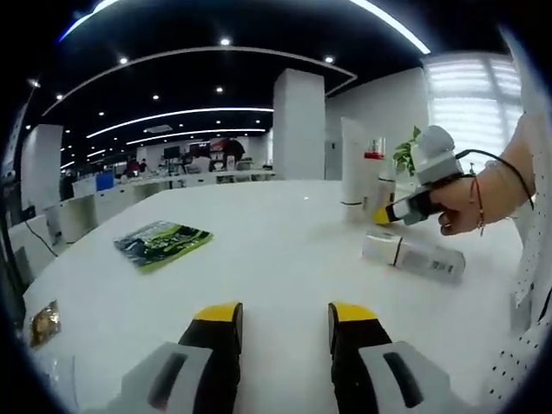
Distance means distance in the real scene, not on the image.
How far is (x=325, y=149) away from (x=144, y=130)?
201.64 inches

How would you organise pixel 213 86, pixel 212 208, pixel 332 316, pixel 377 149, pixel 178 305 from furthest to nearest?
pixel 213 86
pixel 212 208
pixel 377 149
pixel 178 305
pixel 332 316

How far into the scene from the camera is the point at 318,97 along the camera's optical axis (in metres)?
2.582

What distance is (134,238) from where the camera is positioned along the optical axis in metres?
0.216

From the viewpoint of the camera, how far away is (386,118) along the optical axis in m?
2.149

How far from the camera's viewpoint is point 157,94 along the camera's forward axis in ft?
9.086

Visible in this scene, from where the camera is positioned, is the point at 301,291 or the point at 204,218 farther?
the point at 204,218

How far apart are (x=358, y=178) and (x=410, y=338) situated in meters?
0.278

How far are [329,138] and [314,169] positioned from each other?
3.597ft

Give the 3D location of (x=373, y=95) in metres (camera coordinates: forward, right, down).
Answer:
(2.273, 1.549, -1.842)

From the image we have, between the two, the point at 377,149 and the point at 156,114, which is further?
the point at 156,114

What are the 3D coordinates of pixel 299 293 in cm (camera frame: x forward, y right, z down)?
(12.9, 1.8, 6.7)

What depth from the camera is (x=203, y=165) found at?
3.214 metres

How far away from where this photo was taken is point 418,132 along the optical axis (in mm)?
752

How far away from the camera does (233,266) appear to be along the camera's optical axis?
0.560ft

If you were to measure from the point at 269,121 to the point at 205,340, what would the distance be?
5.577 metres

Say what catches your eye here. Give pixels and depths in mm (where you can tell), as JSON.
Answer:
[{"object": "white tube", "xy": [353, 163], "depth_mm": 296}, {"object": "small gold-coloured wrapper", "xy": [45, 322]}, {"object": "green packet", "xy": [161, 242], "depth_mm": 210}, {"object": "broad white counter", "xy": [284, 251], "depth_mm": 202}, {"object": "white bottle", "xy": [414, 256], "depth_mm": 143}]

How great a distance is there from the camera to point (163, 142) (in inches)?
180.97
